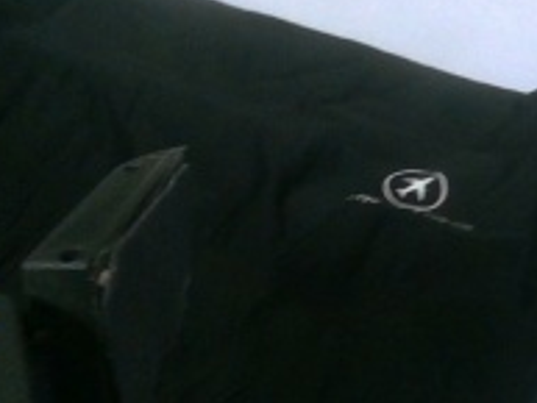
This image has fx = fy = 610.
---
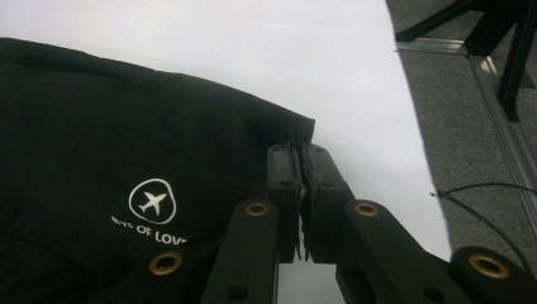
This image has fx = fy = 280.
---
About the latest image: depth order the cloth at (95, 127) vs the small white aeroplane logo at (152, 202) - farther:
cloth
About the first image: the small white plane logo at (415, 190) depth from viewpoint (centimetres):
22
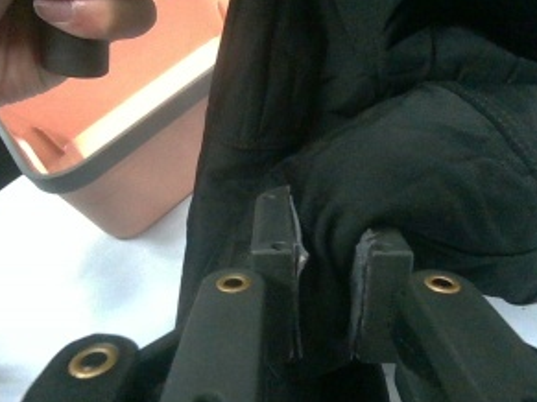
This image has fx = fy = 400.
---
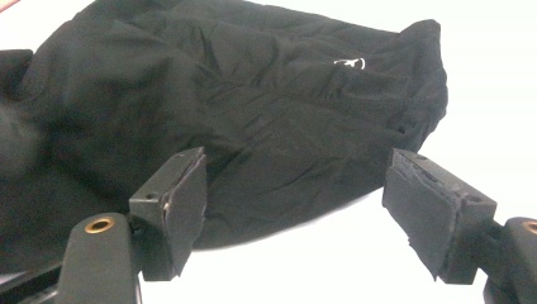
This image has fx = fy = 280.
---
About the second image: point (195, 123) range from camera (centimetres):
16
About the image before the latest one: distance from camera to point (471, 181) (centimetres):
9
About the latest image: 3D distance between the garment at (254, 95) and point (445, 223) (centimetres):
15
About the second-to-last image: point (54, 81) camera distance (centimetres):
16
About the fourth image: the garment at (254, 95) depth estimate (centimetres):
20
